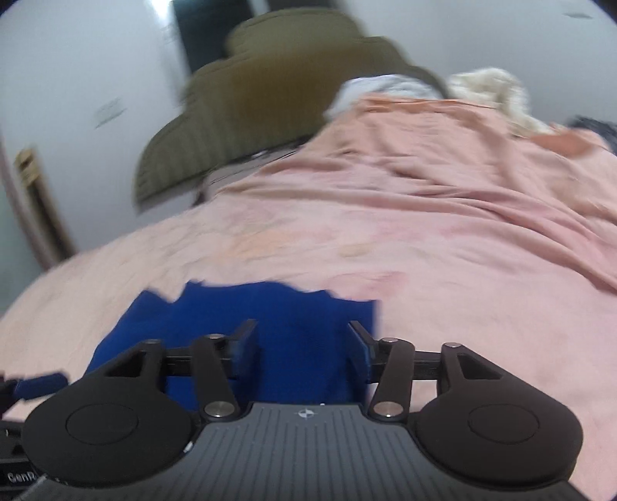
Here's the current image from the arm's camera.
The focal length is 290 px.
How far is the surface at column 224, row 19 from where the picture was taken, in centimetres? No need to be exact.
113 cm
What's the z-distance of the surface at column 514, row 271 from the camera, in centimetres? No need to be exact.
20 cm
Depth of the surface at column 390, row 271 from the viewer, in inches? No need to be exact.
10 in
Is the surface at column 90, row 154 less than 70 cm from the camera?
nope
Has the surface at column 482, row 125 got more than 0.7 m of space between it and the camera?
nope
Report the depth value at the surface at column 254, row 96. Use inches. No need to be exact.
51 in
